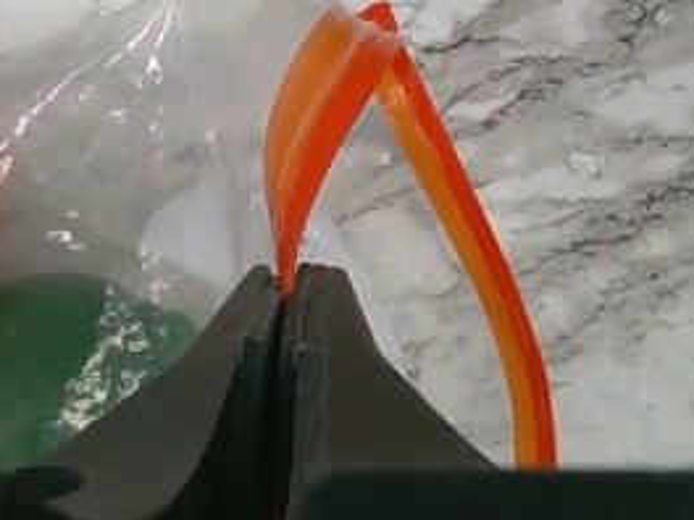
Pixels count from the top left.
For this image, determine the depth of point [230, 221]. ~27.7 centimeters
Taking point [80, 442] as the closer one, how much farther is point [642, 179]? ~22.6 centimeters
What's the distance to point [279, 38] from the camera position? ~28.3 centimeters
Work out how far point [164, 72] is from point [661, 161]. ~15.2 centimeters
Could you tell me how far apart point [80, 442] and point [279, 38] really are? ~21.1 centimeters
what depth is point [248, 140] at ~27.9 centimeters
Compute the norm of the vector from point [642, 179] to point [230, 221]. ~12.7 centimeters
